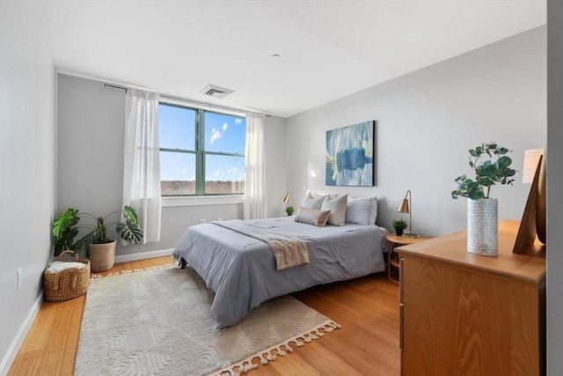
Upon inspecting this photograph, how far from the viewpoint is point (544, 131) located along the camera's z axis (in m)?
2.18

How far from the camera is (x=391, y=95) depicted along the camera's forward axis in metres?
3.37

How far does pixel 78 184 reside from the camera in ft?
10.9

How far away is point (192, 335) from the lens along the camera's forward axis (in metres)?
1.87

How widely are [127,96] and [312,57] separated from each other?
105 inches

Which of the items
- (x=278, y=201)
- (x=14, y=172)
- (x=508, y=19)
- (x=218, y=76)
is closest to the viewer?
(x=14, y=172)

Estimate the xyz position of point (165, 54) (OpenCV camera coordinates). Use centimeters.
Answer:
(-124, -143, 269)

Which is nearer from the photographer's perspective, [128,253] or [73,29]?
[73,29]

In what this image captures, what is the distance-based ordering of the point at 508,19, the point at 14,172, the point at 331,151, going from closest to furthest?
the point at 14,172
the point at 508,19
the point at 331,151

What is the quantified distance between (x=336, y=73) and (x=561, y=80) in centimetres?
284

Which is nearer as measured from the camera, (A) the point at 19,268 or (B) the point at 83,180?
(A) the point at 19,268

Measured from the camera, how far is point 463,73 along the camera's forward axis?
2688mm

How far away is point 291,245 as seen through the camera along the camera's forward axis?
2348 millimetres

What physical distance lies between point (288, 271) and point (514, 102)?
262cm

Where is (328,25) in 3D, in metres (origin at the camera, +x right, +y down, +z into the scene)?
(0.41, -1.43, 2.21)

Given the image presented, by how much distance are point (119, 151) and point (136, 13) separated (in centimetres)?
212

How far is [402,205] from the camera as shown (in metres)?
3.00

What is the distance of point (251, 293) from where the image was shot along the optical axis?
2.06 meters

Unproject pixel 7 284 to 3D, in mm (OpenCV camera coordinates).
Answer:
(-1687, 596, 1547)

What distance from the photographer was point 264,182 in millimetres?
4848

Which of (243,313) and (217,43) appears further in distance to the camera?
(217,43)

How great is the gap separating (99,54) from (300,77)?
7.49 ft

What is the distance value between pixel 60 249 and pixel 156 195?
124 cm
